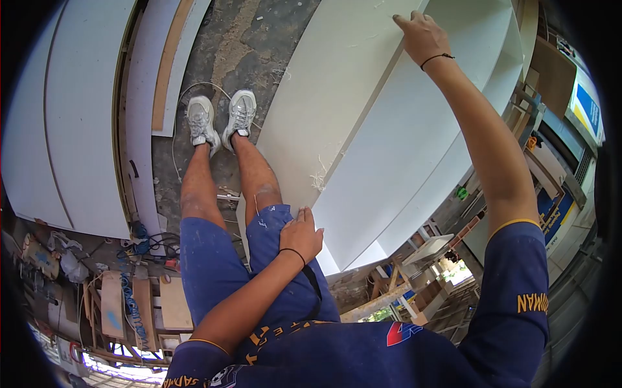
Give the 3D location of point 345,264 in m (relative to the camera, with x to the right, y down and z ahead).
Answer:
(0.219, 0.401, 1.040)

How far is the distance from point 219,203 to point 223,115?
503mm

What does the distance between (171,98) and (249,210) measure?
0.535m

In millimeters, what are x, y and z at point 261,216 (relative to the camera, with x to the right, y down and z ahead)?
(-104, 59, 462)

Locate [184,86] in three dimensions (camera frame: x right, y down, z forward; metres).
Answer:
(-0.455, -0.397, 0.575)

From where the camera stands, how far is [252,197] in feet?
1.711

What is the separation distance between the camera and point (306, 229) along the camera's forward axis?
1.398ft

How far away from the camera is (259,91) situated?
2.366ft

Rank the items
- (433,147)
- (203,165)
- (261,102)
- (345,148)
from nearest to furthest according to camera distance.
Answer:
1. (345,148)
2. (203,165)
3. (433,147)
4. (261,102)

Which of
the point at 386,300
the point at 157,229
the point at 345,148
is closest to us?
the point at 345,148

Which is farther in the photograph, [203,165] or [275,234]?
[203,165]

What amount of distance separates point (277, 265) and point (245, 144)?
46.9 cm

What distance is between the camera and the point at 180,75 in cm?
52.1

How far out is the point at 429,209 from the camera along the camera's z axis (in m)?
1.117

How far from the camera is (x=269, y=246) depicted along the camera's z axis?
1.408 feet

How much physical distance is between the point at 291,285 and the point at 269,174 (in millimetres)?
324

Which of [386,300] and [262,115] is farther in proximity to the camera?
[386,300]

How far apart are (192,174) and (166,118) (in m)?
0.338

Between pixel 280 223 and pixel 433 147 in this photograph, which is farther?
pixel 433 147

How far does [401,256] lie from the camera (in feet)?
12.368

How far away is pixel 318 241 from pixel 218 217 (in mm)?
236

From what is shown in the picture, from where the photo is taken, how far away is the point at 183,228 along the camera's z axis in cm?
37.1

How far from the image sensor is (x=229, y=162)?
89.6 centimetres
